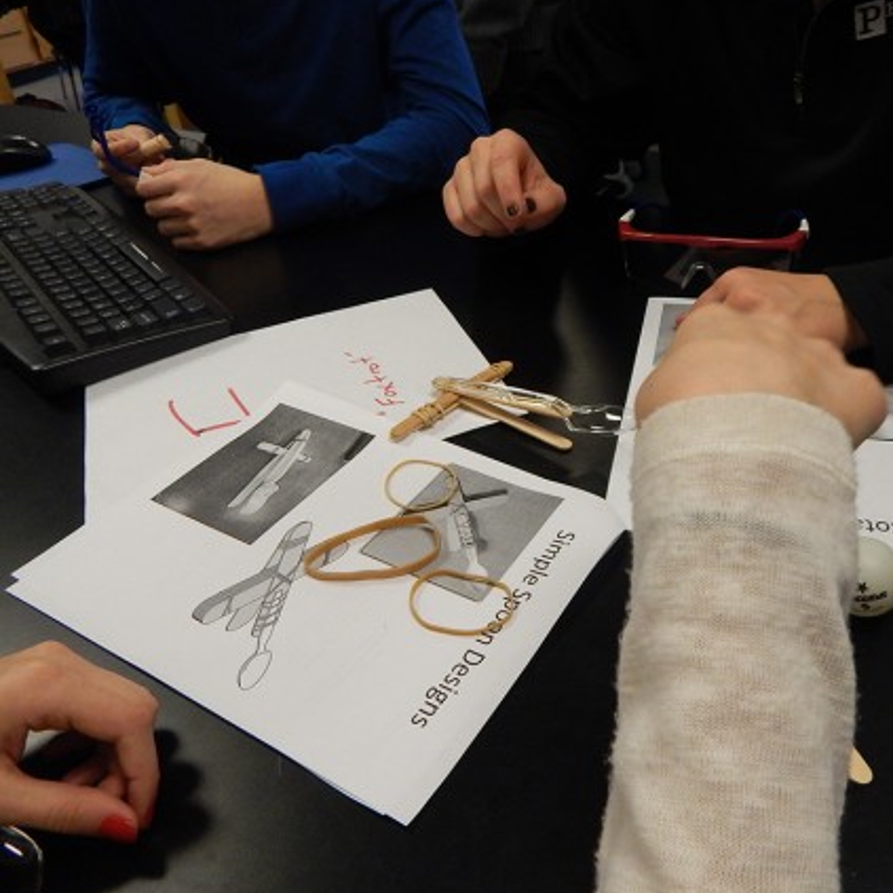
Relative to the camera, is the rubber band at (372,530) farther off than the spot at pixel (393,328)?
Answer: Nope.
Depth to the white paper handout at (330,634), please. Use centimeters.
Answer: Close to 71.5 cm.
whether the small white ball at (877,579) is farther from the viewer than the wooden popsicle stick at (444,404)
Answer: Nope.
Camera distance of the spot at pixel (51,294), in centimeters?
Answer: 101.0 cm, roughly.
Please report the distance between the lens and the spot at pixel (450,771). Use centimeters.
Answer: I'd say 65.6 cm.
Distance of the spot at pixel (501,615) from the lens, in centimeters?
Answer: 72.6 cm from the camera.
